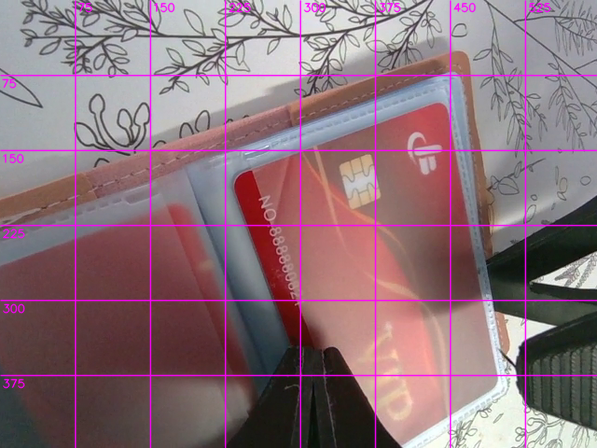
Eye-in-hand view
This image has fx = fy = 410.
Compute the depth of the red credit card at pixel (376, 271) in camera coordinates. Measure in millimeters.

96 millimetres.

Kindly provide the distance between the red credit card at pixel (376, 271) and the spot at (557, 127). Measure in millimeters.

105 millimetres.

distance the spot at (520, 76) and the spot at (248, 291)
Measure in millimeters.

118 millimetres.

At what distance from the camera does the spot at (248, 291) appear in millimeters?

85 millimetres.

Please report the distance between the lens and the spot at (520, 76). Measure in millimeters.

134 millimetres.

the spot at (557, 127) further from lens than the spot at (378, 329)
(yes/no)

Yes.

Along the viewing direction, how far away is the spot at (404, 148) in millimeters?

93 millimetres.

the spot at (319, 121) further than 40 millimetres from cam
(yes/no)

Yes.

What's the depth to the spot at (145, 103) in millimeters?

79 millimetres.

